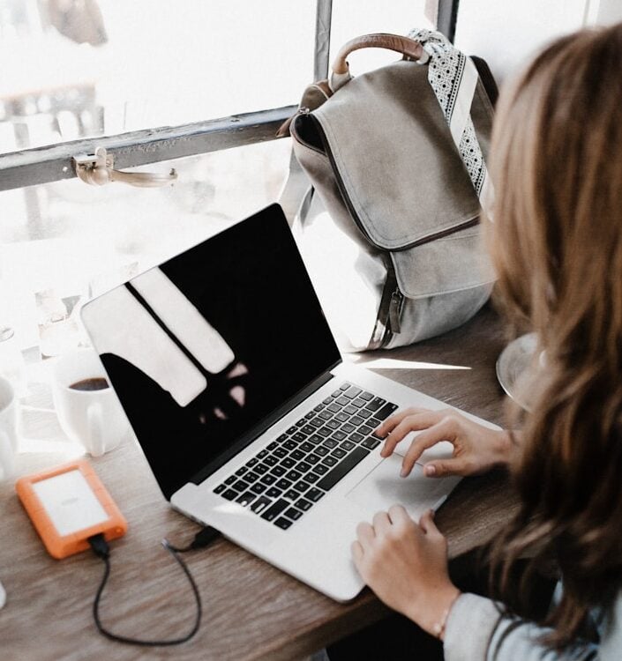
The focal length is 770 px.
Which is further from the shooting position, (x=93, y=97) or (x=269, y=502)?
(x=93, y=97)

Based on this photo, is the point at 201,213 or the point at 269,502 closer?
the point at 269,502

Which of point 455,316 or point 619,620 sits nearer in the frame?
point 619,620

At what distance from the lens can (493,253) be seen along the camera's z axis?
0.67m

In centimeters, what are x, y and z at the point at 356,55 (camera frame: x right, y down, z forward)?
(8, -48, 133)

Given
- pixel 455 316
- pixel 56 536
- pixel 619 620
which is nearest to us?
pixel 619 620

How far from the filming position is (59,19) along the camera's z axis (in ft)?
3.39

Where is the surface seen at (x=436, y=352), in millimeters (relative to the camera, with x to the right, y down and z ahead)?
(183, 33, 1121)

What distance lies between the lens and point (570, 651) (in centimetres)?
69

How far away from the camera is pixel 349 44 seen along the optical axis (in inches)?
42.4

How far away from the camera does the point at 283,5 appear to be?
1229mm

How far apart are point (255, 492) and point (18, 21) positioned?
686 millimetres

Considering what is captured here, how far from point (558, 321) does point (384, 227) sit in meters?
0.44

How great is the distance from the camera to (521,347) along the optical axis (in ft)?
3.59

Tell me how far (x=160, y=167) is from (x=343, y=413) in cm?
50

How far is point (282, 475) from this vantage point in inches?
33.2

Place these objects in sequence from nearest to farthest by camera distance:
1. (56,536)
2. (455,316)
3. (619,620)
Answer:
(619,620) < (56,536) < (455,316)

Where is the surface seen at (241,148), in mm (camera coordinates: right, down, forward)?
(-115, -300, 1265)

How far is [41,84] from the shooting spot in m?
1.05

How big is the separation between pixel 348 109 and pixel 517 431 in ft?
1.58

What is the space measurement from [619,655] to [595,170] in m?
0.39

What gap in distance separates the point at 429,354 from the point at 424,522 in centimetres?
37

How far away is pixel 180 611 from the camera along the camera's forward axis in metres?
0.70
